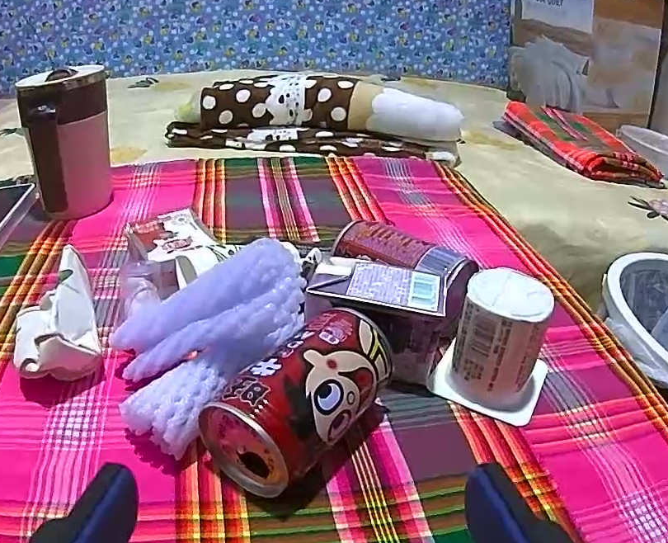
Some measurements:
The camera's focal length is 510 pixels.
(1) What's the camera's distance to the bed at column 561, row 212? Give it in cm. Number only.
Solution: 72.5
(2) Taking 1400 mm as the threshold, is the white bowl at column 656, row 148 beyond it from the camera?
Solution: Nope.
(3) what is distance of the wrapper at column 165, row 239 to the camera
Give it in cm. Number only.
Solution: 32.7
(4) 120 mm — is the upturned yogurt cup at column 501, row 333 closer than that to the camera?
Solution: Nope.
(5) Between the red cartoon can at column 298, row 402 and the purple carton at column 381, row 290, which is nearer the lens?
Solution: red cartoon can
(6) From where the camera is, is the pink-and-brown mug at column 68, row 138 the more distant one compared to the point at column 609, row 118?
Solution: Nope.
